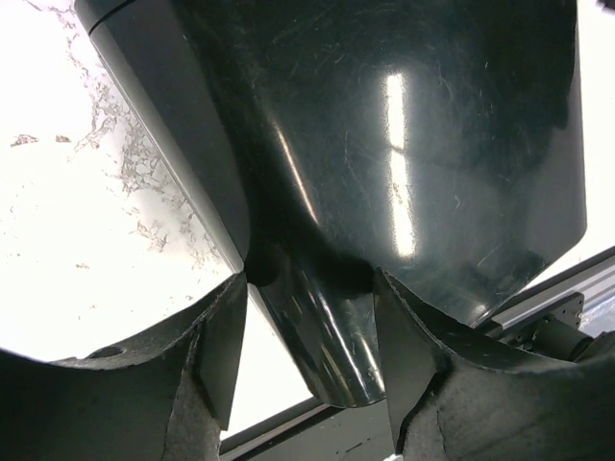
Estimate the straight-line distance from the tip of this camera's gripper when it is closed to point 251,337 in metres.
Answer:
0.226

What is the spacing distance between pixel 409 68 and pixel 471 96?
1.45 inches

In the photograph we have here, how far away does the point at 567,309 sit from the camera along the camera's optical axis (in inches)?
22.44

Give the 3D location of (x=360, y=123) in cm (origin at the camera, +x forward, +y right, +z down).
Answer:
(13.8, 1.7, -4.0)

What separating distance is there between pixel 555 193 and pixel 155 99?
0.208 meters

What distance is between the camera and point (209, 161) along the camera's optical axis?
13.1 cm

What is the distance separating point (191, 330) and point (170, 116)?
8.0 centimetres

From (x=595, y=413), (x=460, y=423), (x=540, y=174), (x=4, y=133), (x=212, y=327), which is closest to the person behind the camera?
(x=595, y=413)

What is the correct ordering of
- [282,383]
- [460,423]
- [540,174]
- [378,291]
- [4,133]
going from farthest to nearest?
[282,383] → [4,133] → [540,174] → [378,291] → [460,423]

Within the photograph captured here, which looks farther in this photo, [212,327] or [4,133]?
[4,133]

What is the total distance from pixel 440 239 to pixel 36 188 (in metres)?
0.254

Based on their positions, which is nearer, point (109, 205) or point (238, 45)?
point (238, 45)

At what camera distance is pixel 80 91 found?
241 millimetres

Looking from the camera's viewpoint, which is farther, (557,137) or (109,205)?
(109,205)

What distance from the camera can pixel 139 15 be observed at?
11.8 centimetres

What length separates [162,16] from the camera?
0.115 meters

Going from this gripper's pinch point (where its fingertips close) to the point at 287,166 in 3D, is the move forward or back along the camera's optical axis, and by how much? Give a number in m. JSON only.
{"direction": "back", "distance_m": 0.022}

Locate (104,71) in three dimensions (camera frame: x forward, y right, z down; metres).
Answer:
(0.244, -0.137, -0.105)

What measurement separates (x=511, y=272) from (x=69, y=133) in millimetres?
284

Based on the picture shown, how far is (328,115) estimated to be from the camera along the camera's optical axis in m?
0.131

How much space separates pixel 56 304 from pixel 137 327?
60mm

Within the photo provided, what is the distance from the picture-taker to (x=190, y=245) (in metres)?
0.302

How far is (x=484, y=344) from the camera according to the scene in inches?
3.06

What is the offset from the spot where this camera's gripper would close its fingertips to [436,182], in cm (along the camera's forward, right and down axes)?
(1.1, 5.5, -4.0)

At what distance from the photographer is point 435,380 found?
2.85 inches

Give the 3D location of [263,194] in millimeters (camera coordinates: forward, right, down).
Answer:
(131, -17, -13)

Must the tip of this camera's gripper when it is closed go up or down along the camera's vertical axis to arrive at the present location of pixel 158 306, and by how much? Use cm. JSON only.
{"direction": "down", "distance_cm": 4.2}
